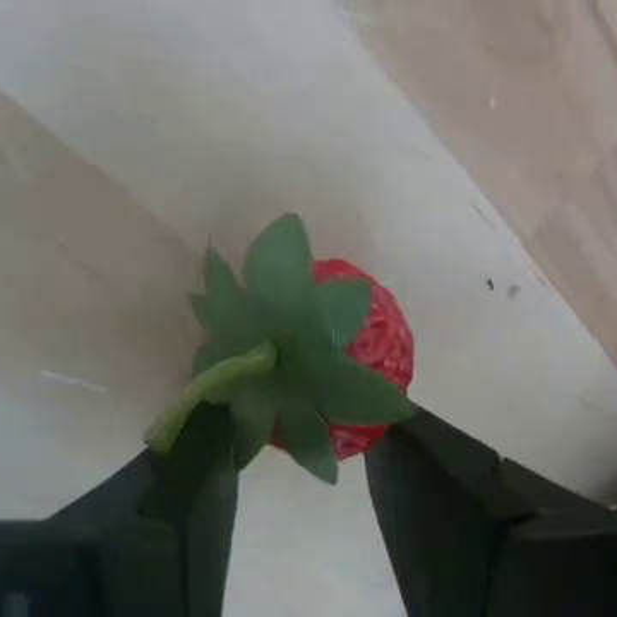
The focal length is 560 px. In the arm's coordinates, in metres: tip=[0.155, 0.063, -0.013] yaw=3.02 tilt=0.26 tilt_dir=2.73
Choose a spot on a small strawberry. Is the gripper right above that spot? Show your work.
Small strawberry: at (305, 357)
Spot straight below the gripper: (303, 407)
Gap right in the picture ≈ -0.007 m
Gap up in the picture ≈ 0.022 m
Picture right, in the arm's axes = (cos(yaw), sin(yaw)) = (cos(3.02), sin(3.02)) = (-0.993, 0.121)
Picture up, in the arm's axes = (-sin(yaw), cos(yaw)) = (-0.121, -0.993)
Move = gap right · picture right + gap up · picture up = -0.007 · (-0.993, 0.121) + 0.022 · (-0.121, -0.993) = (0.004, -0.023) m
Target = tip + move = (0.155, 0.063) + (0.004, -0.023) = (0.159, 0.040) m
Distance to move = √(0.004² + (-0.023)²) = 0.023 m
Lined up (within 0.02 m)? 0.023 ≥ 0.02, so no
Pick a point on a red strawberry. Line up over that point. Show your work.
Red strawberry: at (381, 348)
Spot straight below the gripper: (303, 407)
Gap right in the picture ≈ 0.004 m
Gap up in the picture ≈ 0.024 m
Picture right, in the arm's axes = (cos(yaw), sin(yaw)) = (cos(3.02), sin(3.02)) = (-0.993, 0.121)
Picture up, in the arm's axes = (-sin(yaw), cos(yaw)) = (-0.121, -0.993)
Move = gap right · picture right + gap up · picture up = 0.004 · (-0.993, 0.121) + 0.024 · (-0.121, -0.993) = (-0.007, -0.023) m
Target = tip + move = (0.155, 0.063) + (-0.007, -0.023) = (0.148, 0.040) m
Distance to move = √((-0.007)² + (-0.023)²) = 0.024 m
Lined up before the move (within 0.02 m)? 0.024 ≥ 0.02, so no
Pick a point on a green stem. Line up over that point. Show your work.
Green stem: at (249, 365)
Spot straight below the gripper: (303, 407)
Gap right in the picture ≈ -0.015 m
Gap up in the picture ≈ 0.021 m
Picture right, in the arm's axes = (cos(yaw), sin(yaw)) = (cos(3.02), sin(3.02)) = (-0.993, 0.121)
Picture up, in the arm's axes = (-sin(yaw), cos(yaw)) = (-0.121, -0.993)
Move = gap right · picture right + gap up · picture up = -0.015 · (-0.993, 0.121) + 0.021 · (-0.121, -0.993) = (0.012, -0.023) m
Target = tip + move = (0.155, 0.063) + (0.012, -0.023) = (0.167, 0.040) m
Distance to move = √(0.012² + (-0.023)²) = 0.026 m
Lined up before the move (within 0.02 m)? 0.026 ≥ 0.02, so no
